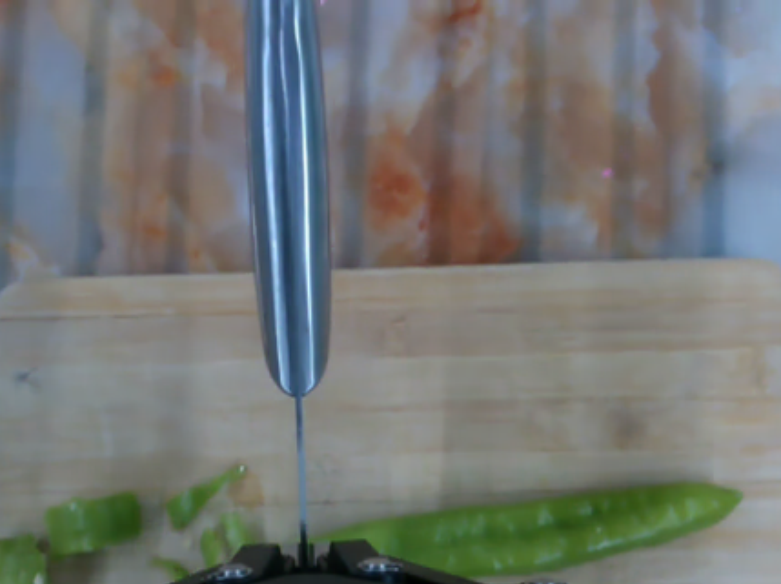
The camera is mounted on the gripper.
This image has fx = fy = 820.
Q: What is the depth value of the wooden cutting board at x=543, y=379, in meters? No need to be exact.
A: About 0.35 meters.
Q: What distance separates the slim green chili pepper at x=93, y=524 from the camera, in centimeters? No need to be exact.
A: About 34 centimeters.
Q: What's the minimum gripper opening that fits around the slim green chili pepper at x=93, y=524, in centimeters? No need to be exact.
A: About 2 centimeters.
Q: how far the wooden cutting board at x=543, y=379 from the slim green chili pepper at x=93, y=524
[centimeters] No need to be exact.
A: About 20 centimeters.
